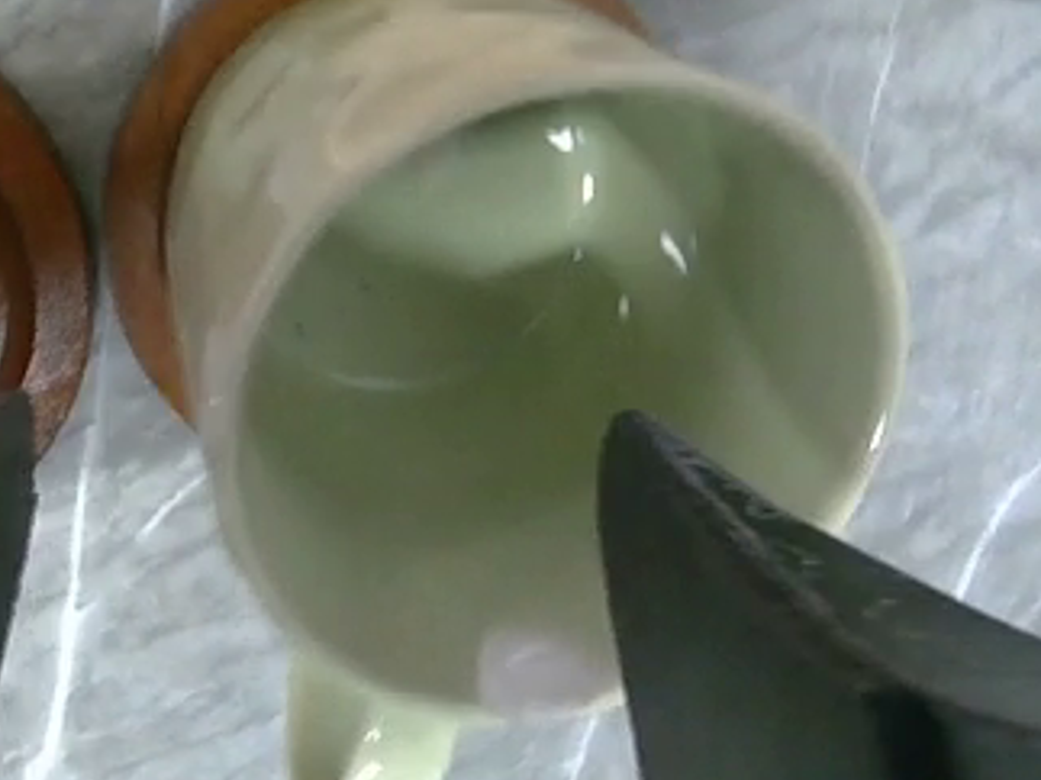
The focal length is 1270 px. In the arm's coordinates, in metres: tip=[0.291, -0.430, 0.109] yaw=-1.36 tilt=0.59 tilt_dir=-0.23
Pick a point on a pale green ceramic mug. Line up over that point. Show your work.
Pale green ceramic mug: pixel (475, 230)
Where the gripper would land: (198, 221)
Error right in the image ≈ 0.050 m
Error up in the image ≈ -0.002 m
Image right, in the arm's axes = (cos(yaw), sin(yaw)) = (cos(-1.36), sin(-1.36)) = (0.209, -0.978)
Image up, in the arm's axes = (-sin(yaw), cos(yaw)) = (0.978, 0.209)
Move = error right × image right + error up × image up = 0.050 × (0.209, -0.978) + (-0.002) × (0.978, 0.209) = (0.008, -0.049) m
Target = tip + move = (0.291, -0.430) + (0.008, -0.049) = (0.299, -0.479) m
Length of the move = √(0.008² + (-0.049)²) = 0.050 m
Already lined up (within 0.02 m)? 0.050 ≥ 0.02, so no
